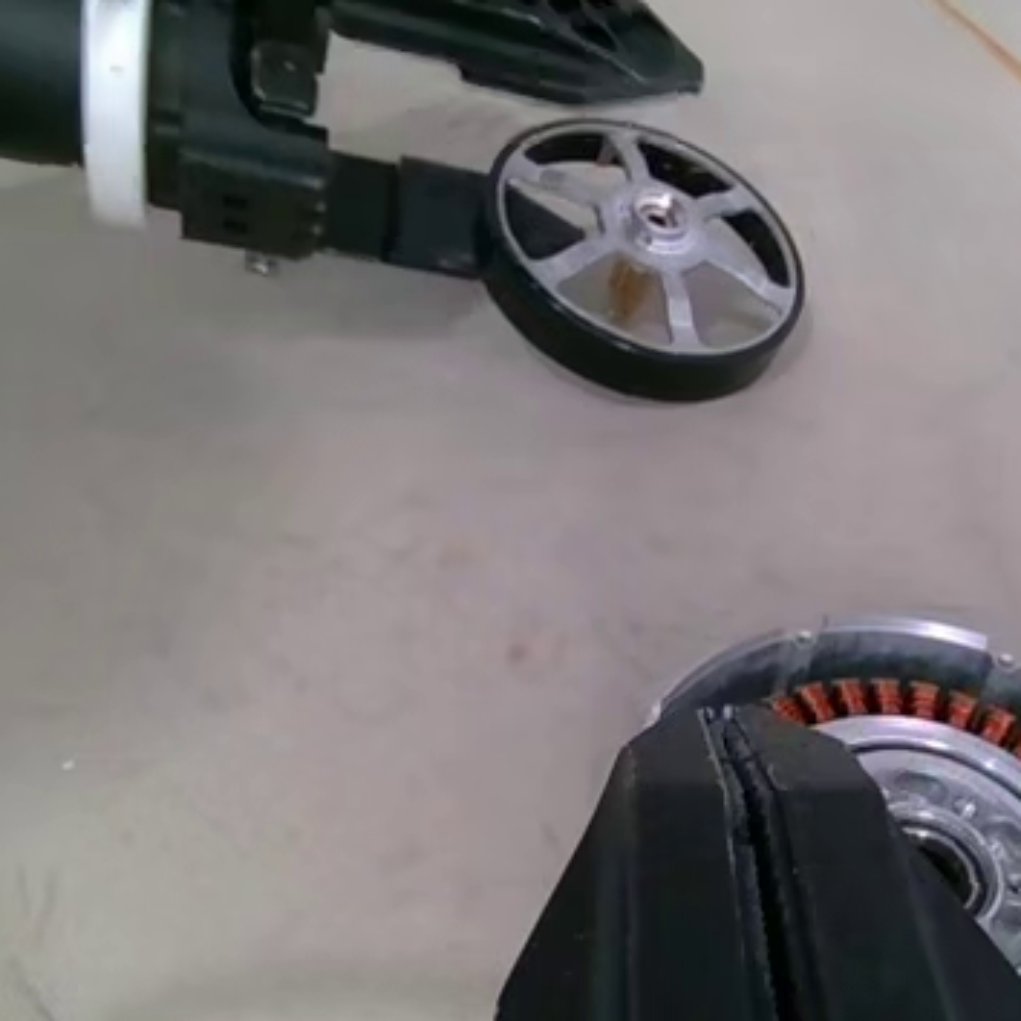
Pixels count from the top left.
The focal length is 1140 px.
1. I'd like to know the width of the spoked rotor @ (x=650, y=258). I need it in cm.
8.2
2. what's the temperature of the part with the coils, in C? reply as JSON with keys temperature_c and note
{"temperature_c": null, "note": "can't tell temperature from a photo"}
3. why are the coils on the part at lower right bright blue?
They're orange-red, not blue.
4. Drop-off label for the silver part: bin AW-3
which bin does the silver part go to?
bin AW-3
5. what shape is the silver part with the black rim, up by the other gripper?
It's round, with spokes running from a central hub to the rim.
